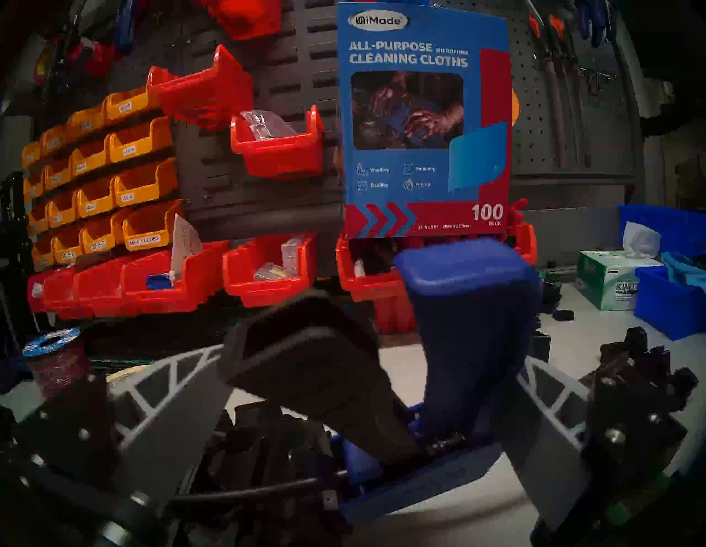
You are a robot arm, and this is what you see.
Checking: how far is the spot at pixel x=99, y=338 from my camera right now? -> approx. 433 millimeters
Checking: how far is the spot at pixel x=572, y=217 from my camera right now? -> approx. 443 millimeters
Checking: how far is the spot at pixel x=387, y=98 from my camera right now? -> approx. 243 millimeters
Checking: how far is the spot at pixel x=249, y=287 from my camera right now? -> approx. 320 millimeters
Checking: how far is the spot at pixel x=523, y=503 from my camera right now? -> approx. 140 millimeters
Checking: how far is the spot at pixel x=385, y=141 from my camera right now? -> approx. 256 millimeters
